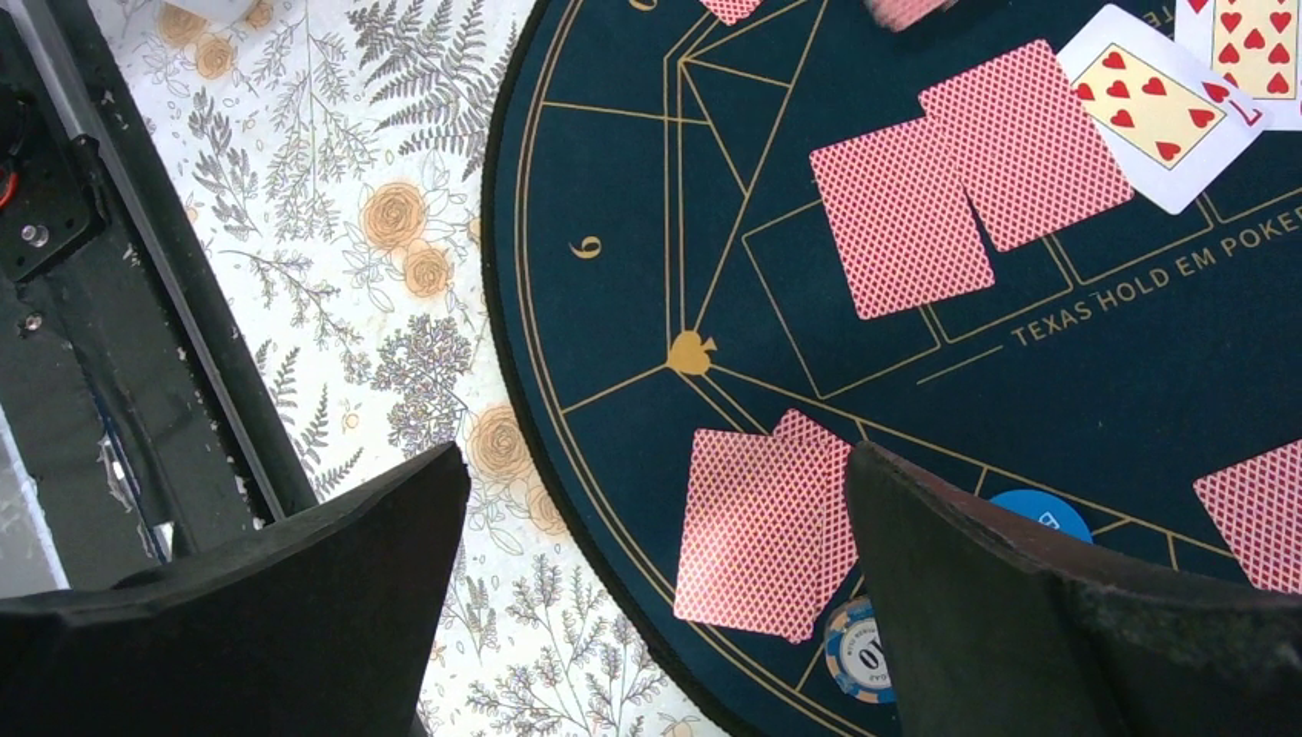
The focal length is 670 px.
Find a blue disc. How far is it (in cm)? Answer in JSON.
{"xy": [1032, 499], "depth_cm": 28.2}
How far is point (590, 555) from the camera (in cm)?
32.3
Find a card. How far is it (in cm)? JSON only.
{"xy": [1178, 122], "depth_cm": 29.5}
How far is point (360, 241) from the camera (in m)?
0.38
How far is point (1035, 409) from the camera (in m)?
0.29
